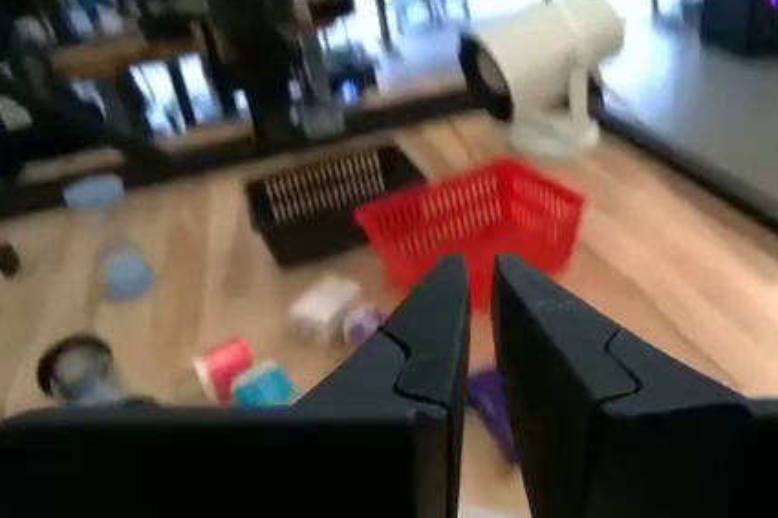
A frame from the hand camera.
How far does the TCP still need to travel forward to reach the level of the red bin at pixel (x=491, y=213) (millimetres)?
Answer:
393 millimetres along the approach axis.
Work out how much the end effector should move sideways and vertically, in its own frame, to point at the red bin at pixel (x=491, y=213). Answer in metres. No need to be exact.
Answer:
Go 0.04 metres right and 0.16 metres down.
